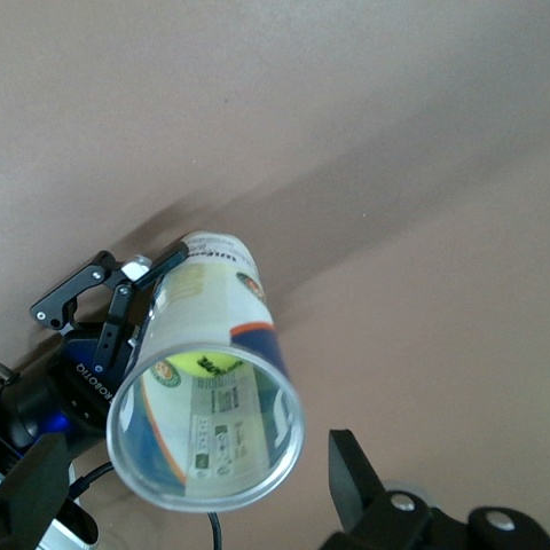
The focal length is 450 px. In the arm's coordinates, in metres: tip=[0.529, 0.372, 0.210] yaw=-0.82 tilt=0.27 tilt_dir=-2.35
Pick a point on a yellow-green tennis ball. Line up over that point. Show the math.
Yellow-green tennis ball: pixel (198, 363)
Where the gripper would land: (209, 251)
Error right in the picture ≈ -0.004 m
Error up in the picture ≈ -0.023 m
Picture right, in the arm's axes = (cos(yaw), sin(yaw)) = (cos(-0.82), sin(-0.82)) = (0.682, -0.731)
Picture up, in the arm's axes = (-sin(yaw), cos(yaw)) = (0.731, 0.682)
Move = error right × picture right + error up × picture up = -0.004 × (0.682, -0.731) + (-0.023) × (0.731, 0.682) = (-0.020, -0.013) m
Goal = tip + move = (0.529, 0.372) + (-0.020, -0.013) = (0.509, 0.359) m
Distance to move = √((-0.020)² + (-0.013)²) = 0.024 m
Lined up before moving (within 0.02 m)? 0.024 ≥ 0.02, so no
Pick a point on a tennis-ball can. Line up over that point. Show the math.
Tennis-ball can: pixel (206, 426)
Where the gripper would land: (209, 251)
Error right in the picture ≈ 0.001 m
Error up in the picture ≈ -0.035 m
Picture right, in the arm's axes = (cos(yaw), sin(yaw)) = (cos(-0.82), sin(-0.82)) = (0.682, -0.731)
Picture up, in the arm's axes = (-sin(yaw), cos(yaw)) = (0.731, 0.682)
Move = error right × picture right + error up × picture up = 0.001 × (0.682, -0.731) + (-0.035) × (0.731, 0.682) = (-0.025, -0.025) m
Goal = tip + move = (0.529, 0.372) + (-0.025, -0.025) = (0.504, 0.347) m
Distance to move = √((-0.025)² + (-0.025)²) = 0.035 m
Lined up before moving (within 0.02 m)? 0.035 ≥ 0.02, so no
